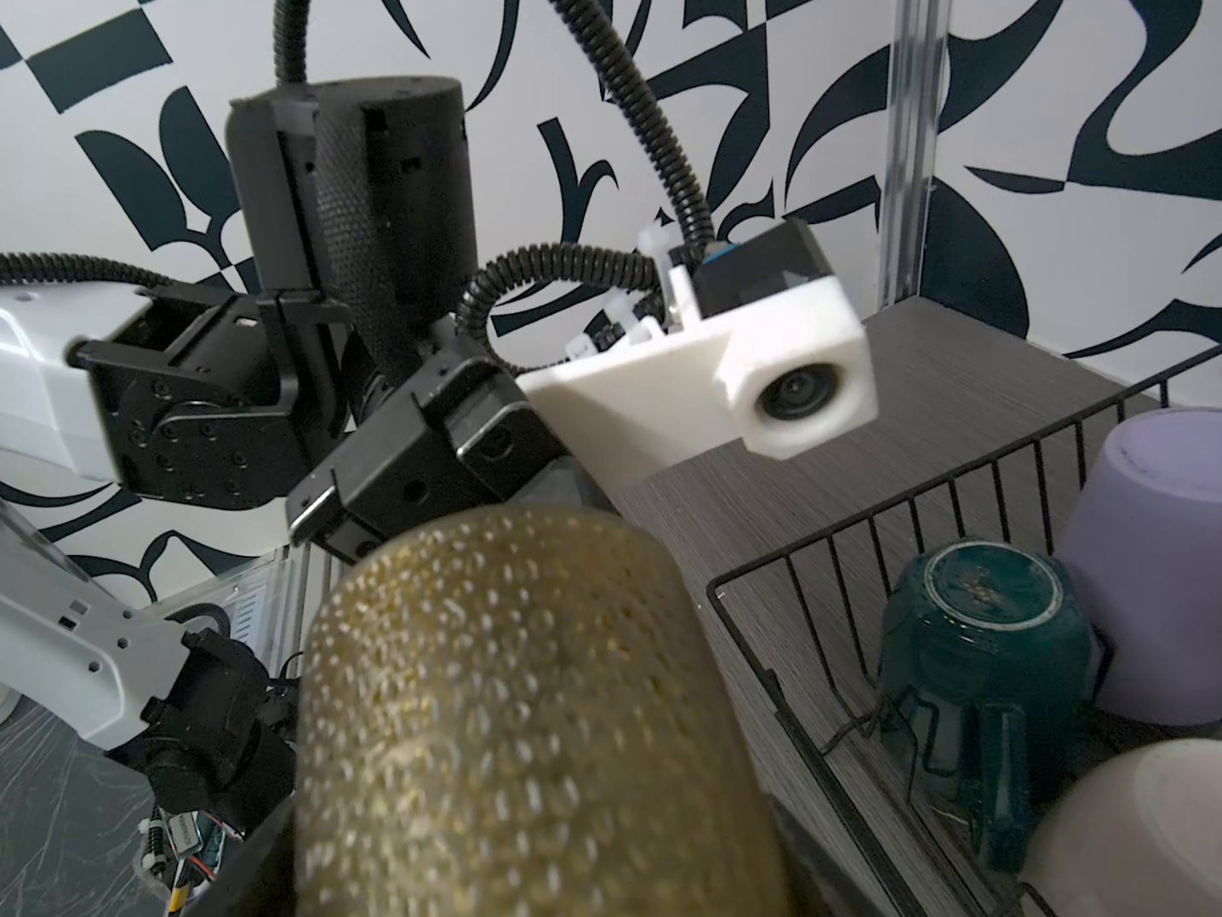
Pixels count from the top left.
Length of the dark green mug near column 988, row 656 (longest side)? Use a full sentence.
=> From one end to the other, the dark green mug near column 988, row 656 is roughly 11.9 centimeters.
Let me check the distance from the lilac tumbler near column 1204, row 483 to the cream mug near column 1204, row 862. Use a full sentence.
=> As the crow flies, the lilac tumbler near column 1204, row 483 to the cream mug near column 1204, row 862 is 13.9 centimeters.
